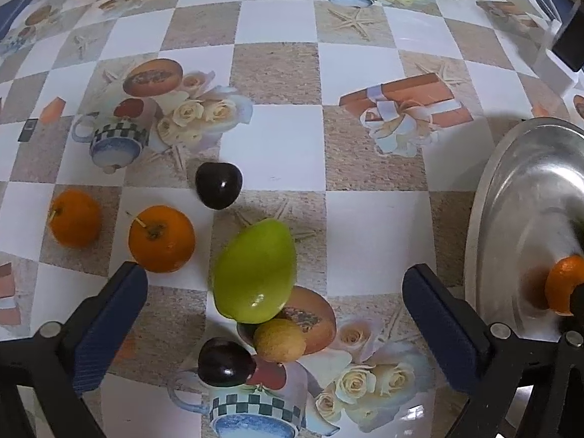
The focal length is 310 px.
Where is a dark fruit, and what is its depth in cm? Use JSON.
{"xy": [217, 181], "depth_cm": 16.4}
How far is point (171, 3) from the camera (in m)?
0.264
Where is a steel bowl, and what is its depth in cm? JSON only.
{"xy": [536, 152], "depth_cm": 16.4}
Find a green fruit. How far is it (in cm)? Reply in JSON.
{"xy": [254, 274], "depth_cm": 13.1}
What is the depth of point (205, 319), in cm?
15.2
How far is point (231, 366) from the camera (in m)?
0.122
